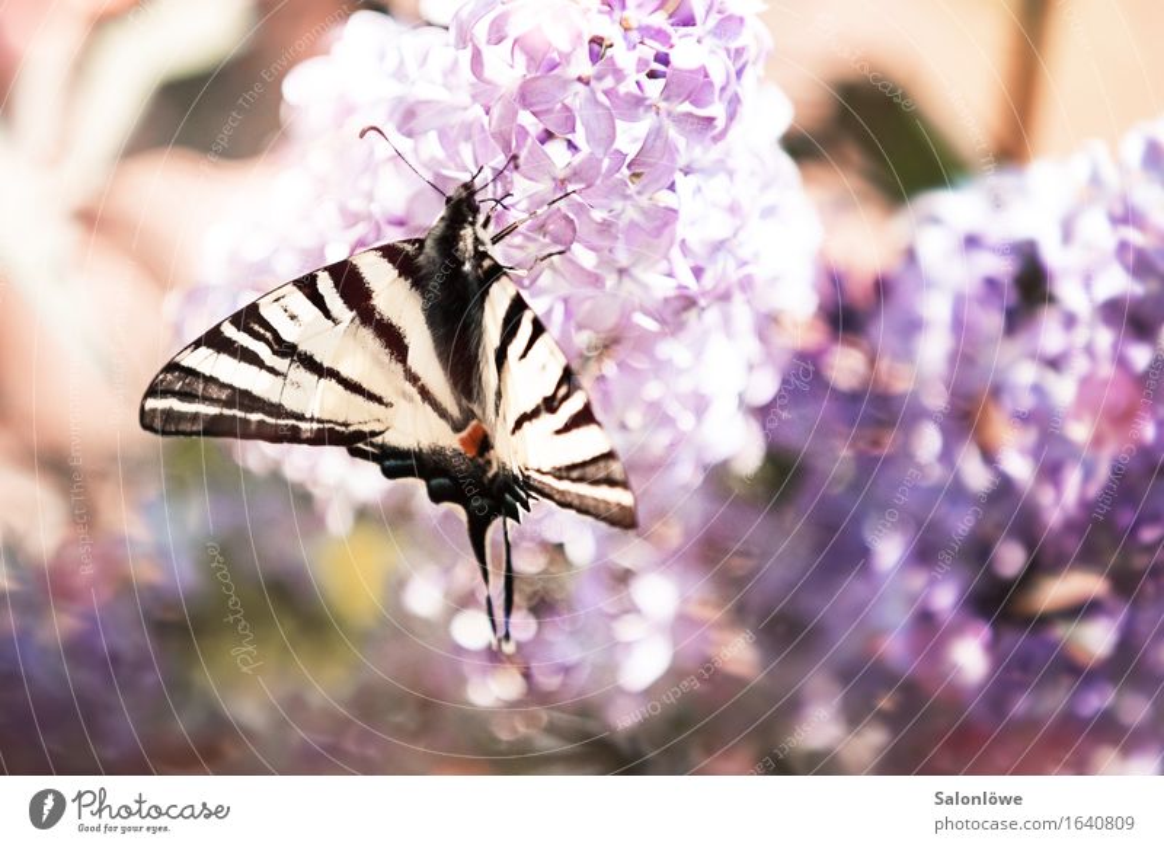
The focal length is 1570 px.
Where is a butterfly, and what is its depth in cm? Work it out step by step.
Pixel: (411, 380)
Endpoints: (205, 332), (611, 446)
Size in the image = sqrt((611 - 205)^2 + (446 - 332)^2) = 422 px
Real size ≈ 5.1 cm
Distance from the camera = focal length * real size / size in the image = 1570 * 5.1 / 422 = 19.0 cm
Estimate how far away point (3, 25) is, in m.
0.196
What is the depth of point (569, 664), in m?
0.197
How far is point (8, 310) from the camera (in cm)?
19.6
